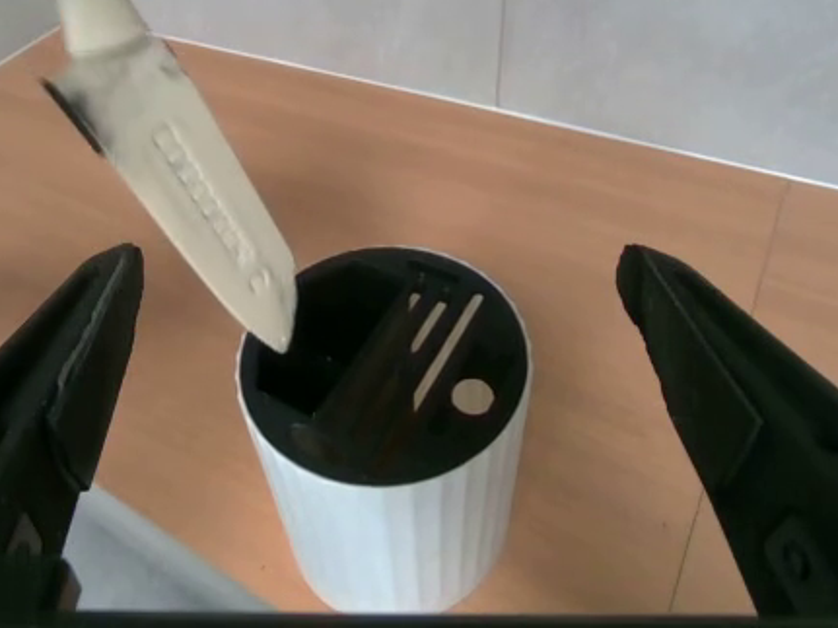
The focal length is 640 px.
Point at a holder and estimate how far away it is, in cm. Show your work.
Location: (399, 483)
Endpoints: (251, 429), (522, 429)
Span in pixels = 522 - 251 = 271 px
Physical span ~ 12.3 cm
Depth = focal length * physical span / span in pixels = 640 * 12.3 / 271 = 29.0 cm
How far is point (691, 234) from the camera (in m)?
0.642
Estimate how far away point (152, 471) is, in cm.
52.4
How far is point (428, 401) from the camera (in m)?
0.297
